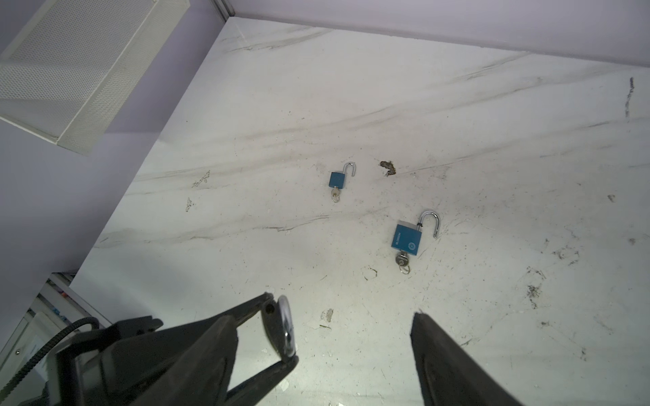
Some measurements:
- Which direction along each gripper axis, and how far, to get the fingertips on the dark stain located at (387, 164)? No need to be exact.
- right 5 inches / down 2 inches / forward 13 inches
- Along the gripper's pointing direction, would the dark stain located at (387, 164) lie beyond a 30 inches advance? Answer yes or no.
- no
